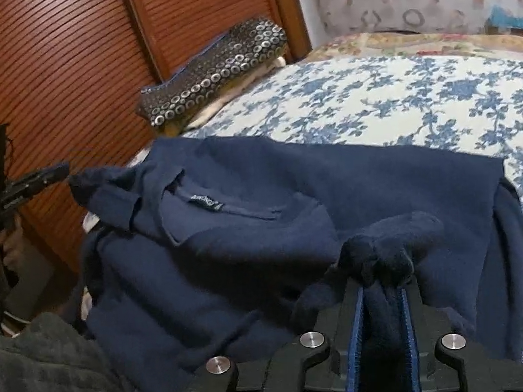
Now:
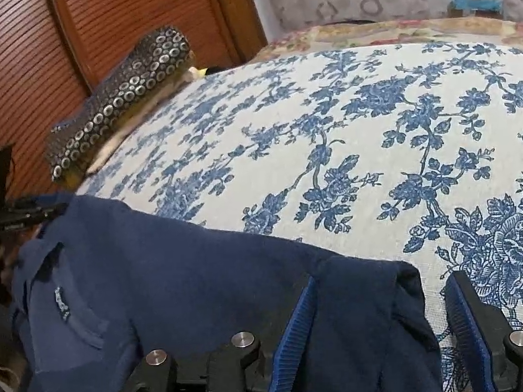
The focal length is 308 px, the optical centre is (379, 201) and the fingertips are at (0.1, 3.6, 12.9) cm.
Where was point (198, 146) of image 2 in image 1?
[323, 110]
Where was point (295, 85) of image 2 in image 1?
[394, 77]
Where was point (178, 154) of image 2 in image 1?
[302, 114]
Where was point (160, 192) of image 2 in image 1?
[295, 135]
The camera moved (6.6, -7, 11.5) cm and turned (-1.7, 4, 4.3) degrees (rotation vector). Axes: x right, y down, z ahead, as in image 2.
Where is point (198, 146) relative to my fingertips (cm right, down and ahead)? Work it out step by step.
In image 1: (323, 110)
Lens distortion: too large to triangulate
Estimated depth ~ 25.8 cm
Right of the camera ~ -17.5 cm
Down from the camera ~ -5.3 cm
From the fingertips = (right, down, depth) - fingertips = (-17.5, -5.3, 25.8) - (0.1, 3.6, 12.9) = (-17.6, -8.9, 12.9) cm
Between the fingers? no
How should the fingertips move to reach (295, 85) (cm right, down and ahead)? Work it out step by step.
In image 1: (394, 77)
Lens distortion: too large to triangulate
Estimated depth ~ 29.7 cm
Right of the camera ~ -8.7 cm
Down from the camera ~ -12.1 cm
From the fingertips = (right, down, depth) - fingertips = (-8.7, -12.1, 29.7) - (0.1, 3.6, 12.9) = (-8.8, -15.7, 16.8) cm
Between the fingers? no
